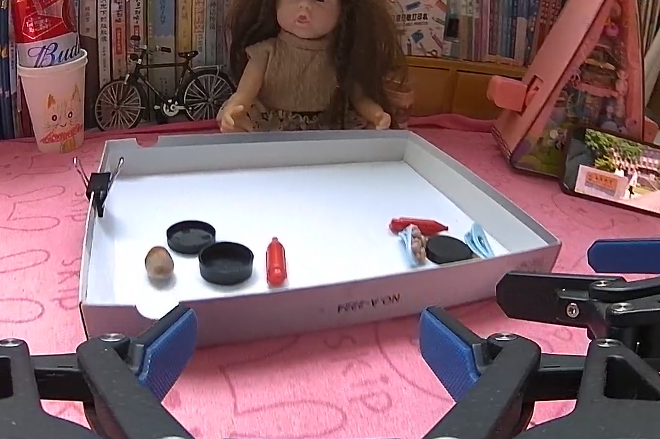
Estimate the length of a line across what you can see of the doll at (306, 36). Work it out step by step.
Physical span ≈ 18.3 cm
Opposite edges: (230, 38), (399, 35)
Span in the image = √((399 − 230)² + (38 − 35)²) = 169 px
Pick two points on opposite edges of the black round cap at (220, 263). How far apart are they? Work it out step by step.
Physical span ≈ 3.3 cm
Opposite edges: (199, 263), (252, 263)
Span in the image = 252 − 199 = 53 px
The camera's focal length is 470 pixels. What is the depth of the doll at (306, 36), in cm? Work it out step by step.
Distance = focal length × physical span ÷ span in the image = 470 × 18.3 ÷ 169 = 50.9 cm
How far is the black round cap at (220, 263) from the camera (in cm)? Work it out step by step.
Distance = focal length × physical span ÷ span in the image = 470 × 3.3 ÷ 53 = 29.3 cm
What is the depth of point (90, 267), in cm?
24.0
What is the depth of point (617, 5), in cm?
39.9
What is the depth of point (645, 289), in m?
0.12
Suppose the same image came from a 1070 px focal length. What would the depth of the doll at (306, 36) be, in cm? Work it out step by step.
Distance = focal length × physical span ÷ span in the image = 1070 × 18.3 ÷ 169 = 115.9 cm
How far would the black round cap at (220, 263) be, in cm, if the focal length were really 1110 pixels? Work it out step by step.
Distance = focal length × physical span ÷ span in the image = 1110 × 3.3 ÷ 53 = 69.1 cm
